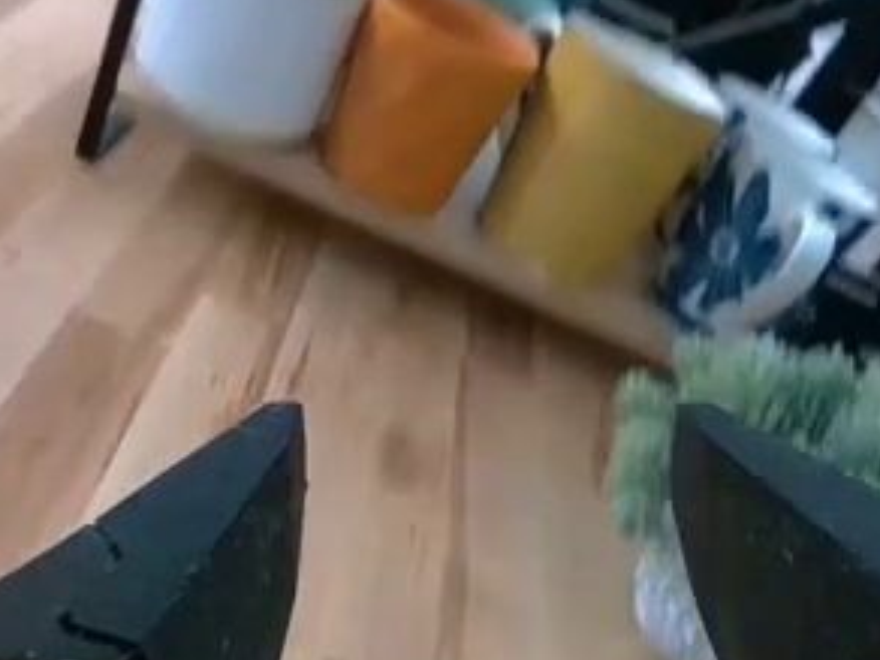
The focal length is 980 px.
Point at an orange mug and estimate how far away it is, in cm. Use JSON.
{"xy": [444, 61], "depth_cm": 45.2}
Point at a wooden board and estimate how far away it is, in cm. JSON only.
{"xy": [610, 314], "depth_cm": 52.8}
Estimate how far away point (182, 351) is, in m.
0.42
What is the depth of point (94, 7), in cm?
66.0
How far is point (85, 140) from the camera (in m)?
0.50
